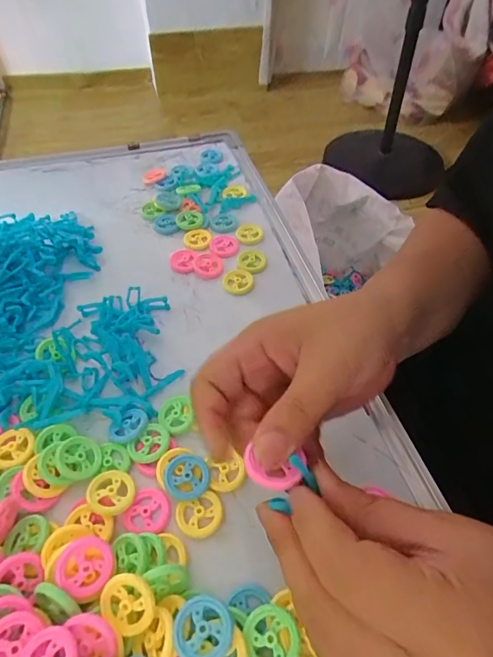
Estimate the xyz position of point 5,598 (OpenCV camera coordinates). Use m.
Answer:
(-0.123, 0.138, 0.214)

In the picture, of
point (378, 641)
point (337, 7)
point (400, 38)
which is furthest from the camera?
point (337, 7)

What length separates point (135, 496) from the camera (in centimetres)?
27.1

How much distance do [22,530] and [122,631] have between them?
90 mm

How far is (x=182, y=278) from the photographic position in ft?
1.367

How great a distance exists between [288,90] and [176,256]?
5.972ft

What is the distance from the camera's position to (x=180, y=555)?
0.840 feet

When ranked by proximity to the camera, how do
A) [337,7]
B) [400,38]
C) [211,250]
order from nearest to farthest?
1. [211,250]
2. [400,38]
3. [337,7]

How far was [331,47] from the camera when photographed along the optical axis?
200.3 centimetres

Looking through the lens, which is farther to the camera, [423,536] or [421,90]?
[421,90]

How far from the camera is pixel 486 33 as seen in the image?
1666 millimetres

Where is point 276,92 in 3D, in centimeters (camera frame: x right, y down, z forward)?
(13.9, -108.2, 191.9)

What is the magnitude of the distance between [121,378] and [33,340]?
9.0 centimetres

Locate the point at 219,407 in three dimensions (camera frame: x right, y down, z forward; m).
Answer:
(-0.014, 0.041, 0.217)

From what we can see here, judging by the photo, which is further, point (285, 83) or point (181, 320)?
point (285, 83)

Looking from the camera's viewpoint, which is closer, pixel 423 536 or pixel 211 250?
pixel 423 536

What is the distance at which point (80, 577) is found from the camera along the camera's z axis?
8.94 inches

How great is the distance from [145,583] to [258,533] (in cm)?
7.7

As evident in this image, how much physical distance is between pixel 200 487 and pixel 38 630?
108mm

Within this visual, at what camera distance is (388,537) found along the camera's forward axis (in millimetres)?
178

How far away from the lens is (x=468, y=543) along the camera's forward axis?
16.7 cm

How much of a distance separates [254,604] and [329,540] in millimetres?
109

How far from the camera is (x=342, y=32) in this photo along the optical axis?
2.008 m
